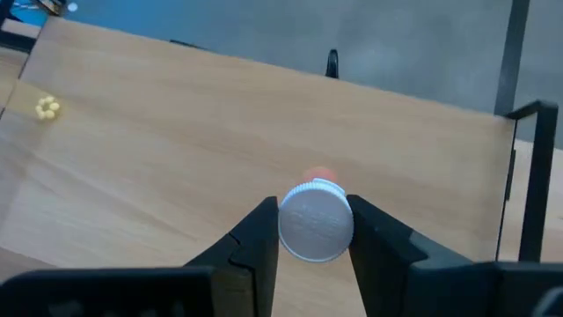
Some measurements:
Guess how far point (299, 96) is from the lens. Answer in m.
0.229 m
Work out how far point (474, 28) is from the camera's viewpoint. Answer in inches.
46.6 in
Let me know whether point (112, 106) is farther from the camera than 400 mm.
Nope
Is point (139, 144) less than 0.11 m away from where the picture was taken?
Nope
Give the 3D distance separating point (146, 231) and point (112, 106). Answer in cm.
10.8 cm
